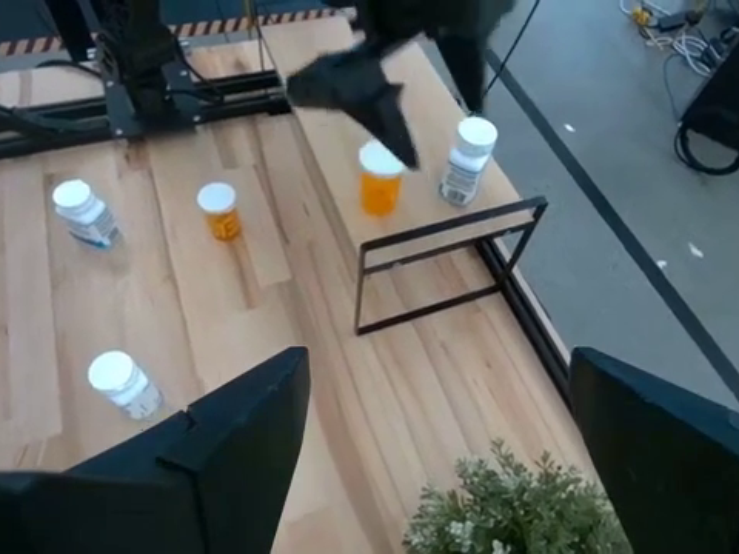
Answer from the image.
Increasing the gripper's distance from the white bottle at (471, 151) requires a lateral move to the left.
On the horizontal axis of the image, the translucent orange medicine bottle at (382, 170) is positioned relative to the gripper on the left.
